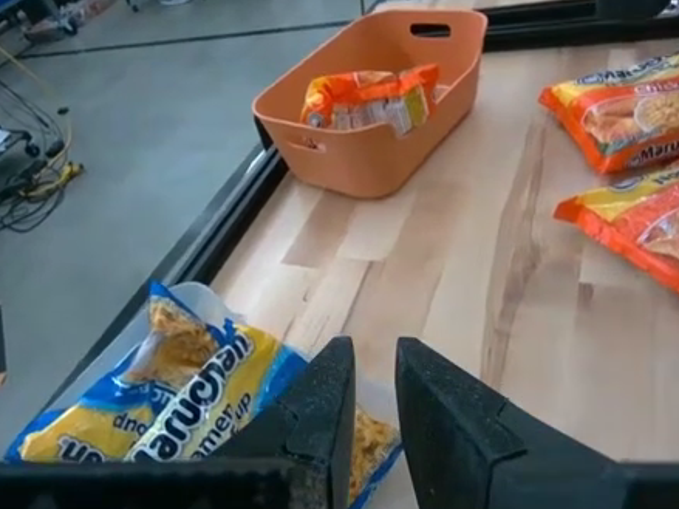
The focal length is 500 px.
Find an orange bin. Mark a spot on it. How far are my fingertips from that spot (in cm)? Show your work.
Where the fingertips would meet: at (375, 358), depth ≈ 11.0 cm
Orange bin: at (368, 161), depth ≈ 40.0 cm
Forward = object depth − fingertip depth = 40.0 − 11.0 = 29.0 cm
Right of the fingertips ≈ 2.2 cm
Down from the fingertips ≈ -10.6 cm
Distance = √(forward² + right² + down²) = √(29.0² + 2.2² + (-10.6)²) = 31.0 cm
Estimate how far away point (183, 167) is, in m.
2.366
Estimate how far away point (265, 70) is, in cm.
291.6
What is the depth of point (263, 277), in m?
0.400
